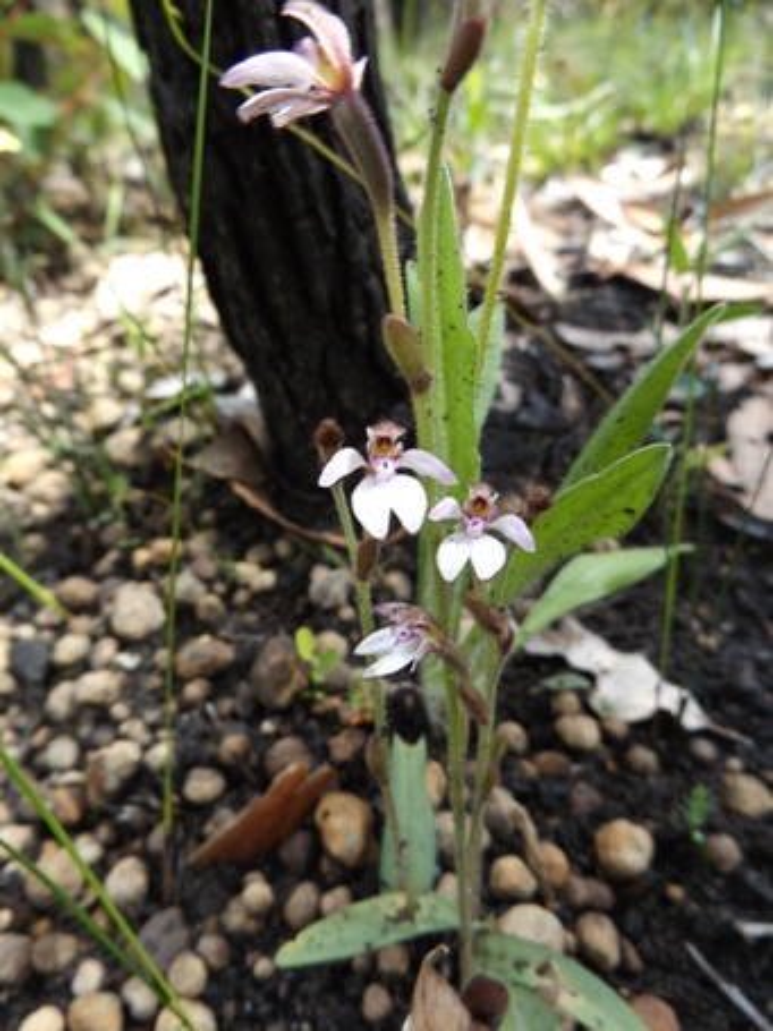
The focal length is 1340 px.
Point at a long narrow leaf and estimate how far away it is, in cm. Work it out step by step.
Location: (638, 406)
Edges: (563, 492), (719, 304)
Apparent size = √((719 − 563)² + (492 − 304)²) = 244 px
True size ≈ 4.4 cm
Distance = focal length × true size / apparent size = 1340 × 4.4 / 244 = 24.2 cm
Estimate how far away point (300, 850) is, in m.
0.276
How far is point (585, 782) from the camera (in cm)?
28.7
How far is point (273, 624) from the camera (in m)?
0.320
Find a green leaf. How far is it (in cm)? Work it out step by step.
Location: (456, 347)
Edges: (445, 171), (465, 486)
Apparent size = √((465 − 445)² + (486 − 171)²) = 316 px
True size ≈ 5.5 cm
Distance = focal length × true size / apparent size = 1340 × 5.5 / 316 = 23.3 cm
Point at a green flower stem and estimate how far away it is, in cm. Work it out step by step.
Location: (377, 696)
Edges: (341, 483), (409, 909)
Apparent size = √((409 − 341)² + (909 − 483)²) = 431 px
True size ≈ 7.2 cm
Distance = focal length × true size / apparent size = 1340 × 7.2 / 431 = 22.4 cm
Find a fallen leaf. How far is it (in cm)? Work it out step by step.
Location: (622, 678)
Edges: (540, 633), (742, 739)
Apparent size = √((742 − 540)² + (739 − 633)²) = 228 px
True size ≈ 5.2 cm
Distance = focal length × true size / apparent size = 1340 × 5.2 / 228 = 30.6 cm
